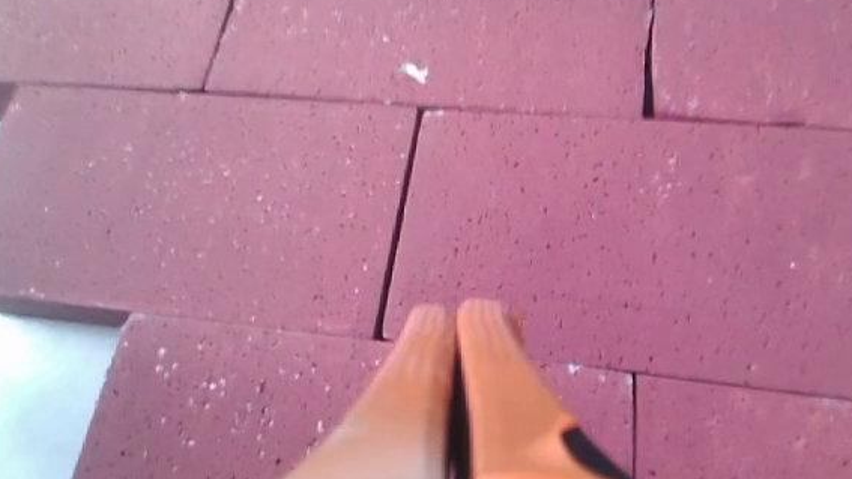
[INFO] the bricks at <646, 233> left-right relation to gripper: Right
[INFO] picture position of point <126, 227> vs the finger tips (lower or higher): Higher
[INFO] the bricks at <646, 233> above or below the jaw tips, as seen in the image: Above
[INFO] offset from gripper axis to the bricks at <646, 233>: Right: 8.6cm; down: 7.4cm
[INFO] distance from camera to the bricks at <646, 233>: 33.3cm
